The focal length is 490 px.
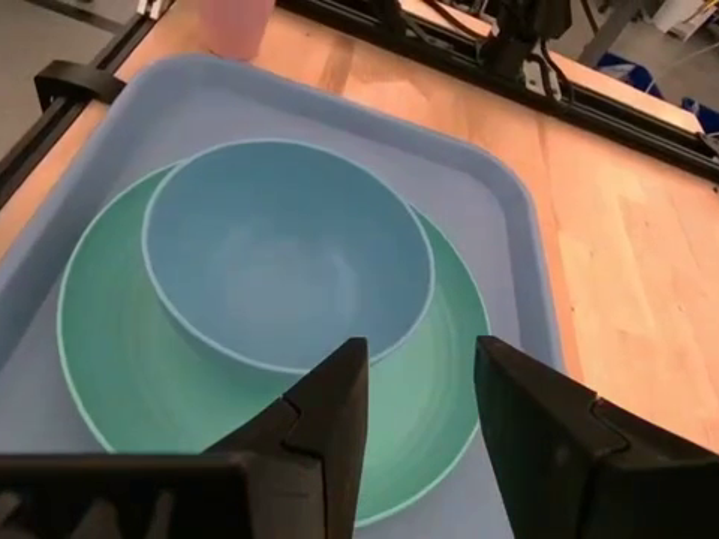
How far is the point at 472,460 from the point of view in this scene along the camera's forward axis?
0.299m

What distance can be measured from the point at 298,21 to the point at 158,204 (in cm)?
38.7

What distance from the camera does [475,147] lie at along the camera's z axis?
462 mm

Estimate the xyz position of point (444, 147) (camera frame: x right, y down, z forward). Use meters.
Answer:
(0.080, -0.116, 0.458)

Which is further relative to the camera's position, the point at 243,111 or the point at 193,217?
the point at 243,111

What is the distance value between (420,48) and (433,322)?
370 mm

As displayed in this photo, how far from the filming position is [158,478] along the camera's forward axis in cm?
3.5

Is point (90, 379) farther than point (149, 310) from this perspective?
No

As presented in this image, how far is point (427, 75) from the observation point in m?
0.557

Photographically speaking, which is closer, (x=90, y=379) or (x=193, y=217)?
(x=90, y=379)

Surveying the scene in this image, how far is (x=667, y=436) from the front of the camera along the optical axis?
0.061 m

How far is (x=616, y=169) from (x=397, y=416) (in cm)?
45.8

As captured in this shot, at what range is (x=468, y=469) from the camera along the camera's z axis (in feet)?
0.968

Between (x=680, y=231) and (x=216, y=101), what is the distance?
1.702 feet

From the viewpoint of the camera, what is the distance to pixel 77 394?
0.216 meters

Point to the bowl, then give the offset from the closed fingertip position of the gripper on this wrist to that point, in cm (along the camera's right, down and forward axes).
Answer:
(283, 256), offset (-6.2, -2.7, 20.8)

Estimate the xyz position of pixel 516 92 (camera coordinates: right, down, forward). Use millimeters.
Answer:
(189, -215, 579)

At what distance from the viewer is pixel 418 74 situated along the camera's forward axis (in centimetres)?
55.3
